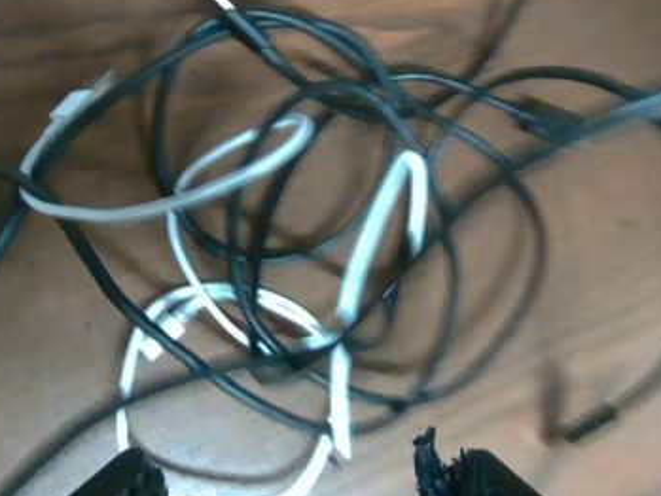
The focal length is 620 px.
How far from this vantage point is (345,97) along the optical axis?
26.2cm

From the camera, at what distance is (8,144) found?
0.215 meters

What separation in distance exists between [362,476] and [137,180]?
146 millimetres

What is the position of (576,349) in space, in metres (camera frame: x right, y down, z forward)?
(0.114, 0.048, 0.288)

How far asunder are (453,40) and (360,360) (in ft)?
0.494

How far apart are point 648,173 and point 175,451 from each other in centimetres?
26.2

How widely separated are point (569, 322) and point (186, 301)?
176 mm

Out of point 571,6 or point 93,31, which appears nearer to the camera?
point 93,31

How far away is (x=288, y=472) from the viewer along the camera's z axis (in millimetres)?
236

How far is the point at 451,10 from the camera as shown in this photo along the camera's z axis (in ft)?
0.937

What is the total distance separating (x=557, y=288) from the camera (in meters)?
0.288

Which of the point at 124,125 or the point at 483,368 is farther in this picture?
the point at 483,368

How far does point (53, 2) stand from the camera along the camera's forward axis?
0.743ft

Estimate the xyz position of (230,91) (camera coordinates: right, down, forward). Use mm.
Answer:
(-40, -62, 246)

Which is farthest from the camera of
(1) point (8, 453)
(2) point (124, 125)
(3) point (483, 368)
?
(3) point (483, 368)

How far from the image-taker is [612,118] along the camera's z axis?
1.020 ft

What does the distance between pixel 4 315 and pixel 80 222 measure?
1.63 inches

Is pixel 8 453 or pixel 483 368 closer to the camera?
pixel 8 453

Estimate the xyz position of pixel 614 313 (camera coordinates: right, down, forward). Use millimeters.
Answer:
(136, 32, 298)

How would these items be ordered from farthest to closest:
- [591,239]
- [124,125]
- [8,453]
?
1. [591,239]
2. [124,125]
3. [8,453]

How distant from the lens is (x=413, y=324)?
0.261 meters

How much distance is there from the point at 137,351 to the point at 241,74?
116mm

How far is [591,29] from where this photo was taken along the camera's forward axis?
1.027 feet
